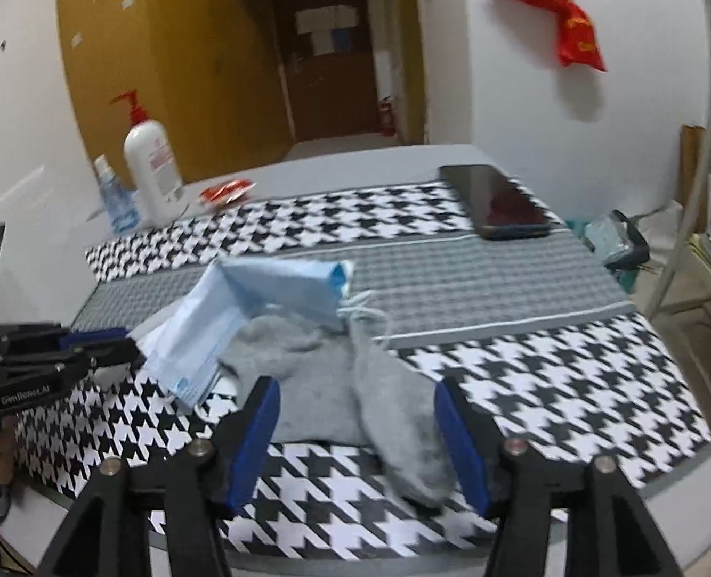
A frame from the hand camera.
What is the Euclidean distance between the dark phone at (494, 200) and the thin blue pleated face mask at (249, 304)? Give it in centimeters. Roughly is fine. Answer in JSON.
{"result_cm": 25}
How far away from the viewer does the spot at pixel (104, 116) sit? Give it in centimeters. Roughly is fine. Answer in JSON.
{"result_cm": 108}
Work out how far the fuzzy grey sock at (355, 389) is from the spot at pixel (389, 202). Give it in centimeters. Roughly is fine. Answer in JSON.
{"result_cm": 24}
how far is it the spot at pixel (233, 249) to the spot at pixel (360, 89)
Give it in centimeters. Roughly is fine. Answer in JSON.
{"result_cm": 369}
